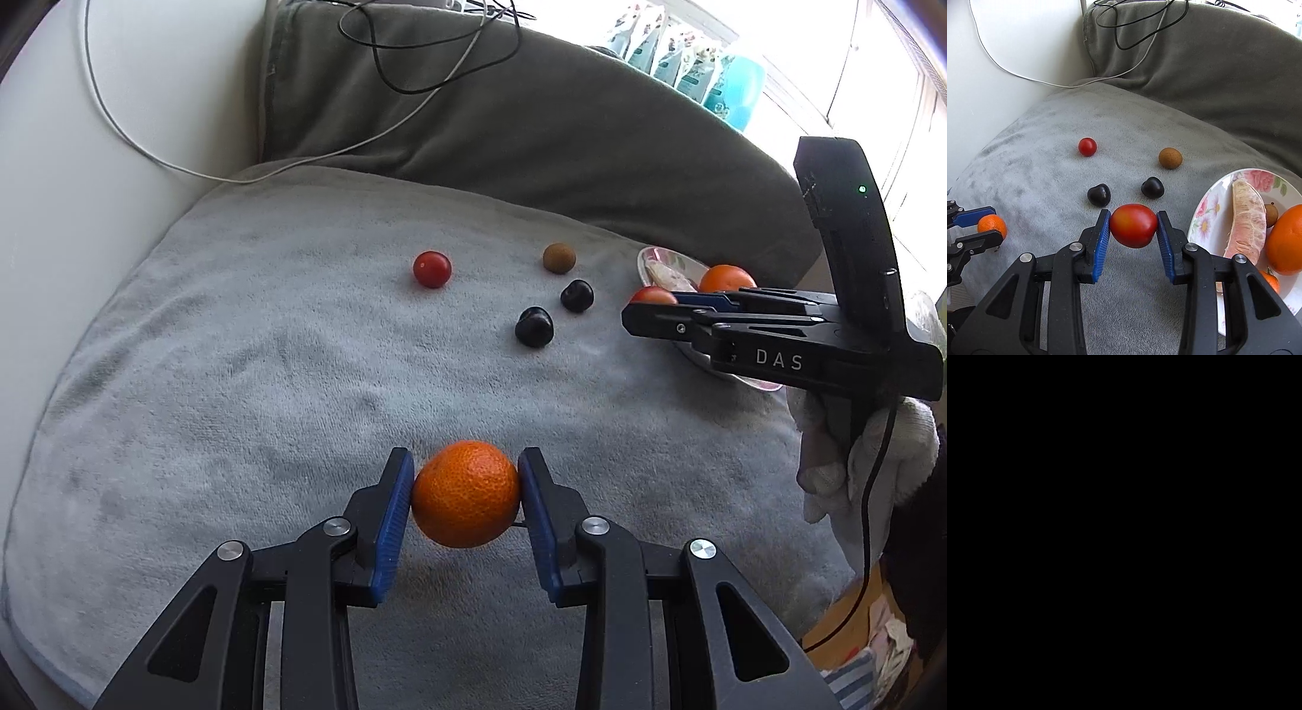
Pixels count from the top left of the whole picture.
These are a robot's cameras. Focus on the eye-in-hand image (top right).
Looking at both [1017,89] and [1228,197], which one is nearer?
[1228,197]

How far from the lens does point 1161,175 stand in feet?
0.635

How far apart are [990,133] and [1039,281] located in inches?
14.65

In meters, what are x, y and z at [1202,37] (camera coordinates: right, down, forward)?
(0.114, -0.207, 0.164)

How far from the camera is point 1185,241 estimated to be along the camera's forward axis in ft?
0.281

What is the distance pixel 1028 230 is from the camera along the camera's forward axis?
0.166 meters

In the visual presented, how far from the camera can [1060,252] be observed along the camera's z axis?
7.5 cm

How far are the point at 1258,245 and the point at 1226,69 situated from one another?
0.236 m

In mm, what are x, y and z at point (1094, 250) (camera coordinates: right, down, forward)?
(-15, 37, 79)

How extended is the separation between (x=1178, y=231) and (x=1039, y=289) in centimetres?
8.6

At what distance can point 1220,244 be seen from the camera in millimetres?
129

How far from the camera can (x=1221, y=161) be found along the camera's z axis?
0.191 m

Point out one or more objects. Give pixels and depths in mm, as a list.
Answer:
- dark olive cushion (1226,82): 193 mm
- peeled pomelo segment (1246,221): 122 mm
- small red cherry tomato (1087,147): 216 mm
- round brown fruit (1171,157): 185 mm
- flowered plate (1212,207): 138 mm
- small brown fruit (1271,216): 118 mm

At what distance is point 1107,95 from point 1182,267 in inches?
12.48

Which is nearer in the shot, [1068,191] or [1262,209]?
[1262,209]

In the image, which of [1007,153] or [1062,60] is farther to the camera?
[1062,60]

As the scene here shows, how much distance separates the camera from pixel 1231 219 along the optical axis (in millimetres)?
138

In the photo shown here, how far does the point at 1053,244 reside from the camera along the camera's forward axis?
0.155 metres
